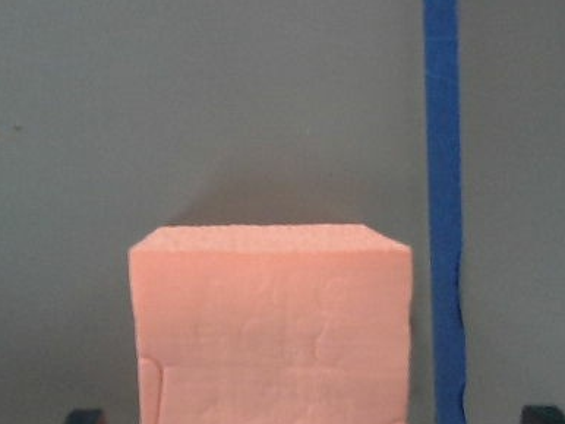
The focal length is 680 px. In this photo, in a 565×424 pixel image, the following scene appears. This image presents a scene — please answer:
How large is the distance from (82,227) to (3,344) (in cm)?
3.8

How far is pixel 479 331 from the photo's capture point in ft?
0.607

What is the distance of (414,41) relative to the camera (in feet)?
0.606

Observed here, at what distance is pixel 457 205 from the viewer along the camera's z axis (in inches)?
7.28

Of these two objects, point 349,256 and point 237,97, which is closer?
point 349,256

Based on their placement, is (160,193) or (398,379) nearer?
(398,379)

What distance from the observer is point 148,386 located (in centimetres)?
13.1

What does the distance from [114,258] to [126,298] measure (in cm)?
1.1

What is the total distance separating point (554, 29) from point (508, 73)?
0.017 meters

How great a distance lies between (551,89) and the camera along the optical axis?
186mm

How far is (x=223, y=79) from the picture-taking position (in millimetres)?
182

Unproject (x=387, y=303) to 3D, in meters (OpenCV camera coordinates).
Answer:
(0.021, 0.018, 0.133)

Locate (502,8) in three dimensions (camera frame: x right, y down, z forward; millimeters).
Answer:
(58, -54, 186)

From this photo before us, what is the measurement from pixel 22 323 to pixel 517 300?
0.134 meters

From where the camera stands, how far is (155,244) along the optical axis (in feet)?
0.462

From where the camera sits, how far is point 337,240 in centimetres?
14.9

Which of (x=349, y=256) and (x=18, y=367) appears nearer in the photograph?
(x=349, y=256)

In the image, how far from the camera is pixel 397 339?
0.133 meters

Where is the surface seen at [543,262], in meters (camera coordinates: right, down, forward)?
(0.071, 0.014, 0.186)

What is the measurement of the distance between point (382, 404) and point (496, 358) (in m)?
0.066

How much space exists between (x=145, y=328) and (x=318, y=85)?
0.085 m
